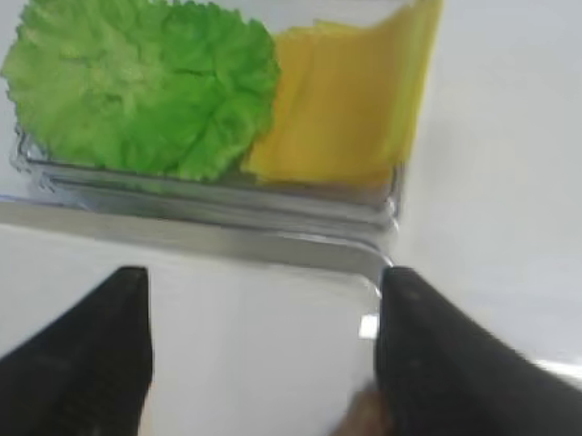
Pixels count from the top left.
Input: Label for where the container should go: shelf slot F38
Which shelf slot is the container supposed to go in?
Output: It should go in shelf slot F38.
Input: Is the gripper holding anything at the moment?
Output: No, there is nothing between its two dark fingers.
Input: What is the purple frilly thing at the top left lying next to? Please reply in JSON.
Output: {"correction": "the frilly thing is green, not purple", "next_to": "a flat yellow sheet-like item"}
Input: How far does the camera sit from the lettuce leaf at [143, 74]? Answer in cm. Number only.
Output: 35.2
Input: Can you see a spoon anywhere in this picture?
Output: No, there is no spoon in view.
